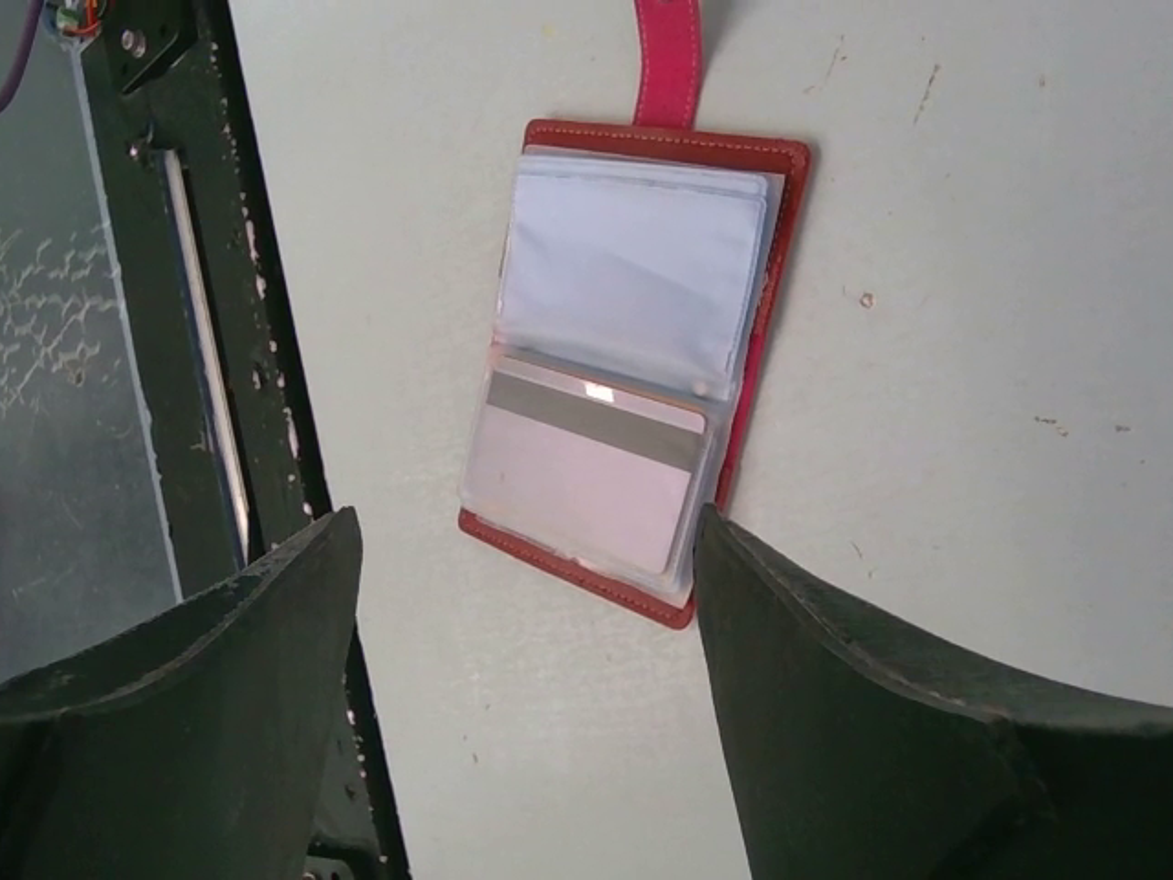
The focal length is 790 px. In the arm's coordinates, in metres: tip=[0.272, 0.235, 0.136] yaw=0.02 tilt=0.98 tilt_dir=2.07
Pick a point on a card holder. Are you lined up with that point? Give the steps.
Card holder: at (653, 219)
Where the gripper would land, going straight down: (750, 471)
Gap right in the picture ≈ -0.029 m
Gap up in the picture ≈ 0.081 m
Picture right, in the arm's axes = (cos(yaw), sin(yaw)) = (cos(0.02), sin(0.02)) = (1.000, 0.020)
Picture up, in the arm's axes = (-sin(yaw), cos(yaw)) = (-0.020, 1.000)
Move = gap right × picture right + gap up × picture up = -0.029 × (1.000, 0.020) + 0.081 × (-0.020, 1.000) = (-0.031, 0.080) m
New position = tip + move = (0.272, 0.235) + (-0.031, 0.080) = (0.241, 0.315) m
Distance to move = √((-0.031)² + 0.080²) = 0.086 m
Lined up (within 0.02 m)? 0.086 ≥ 0.02, so no
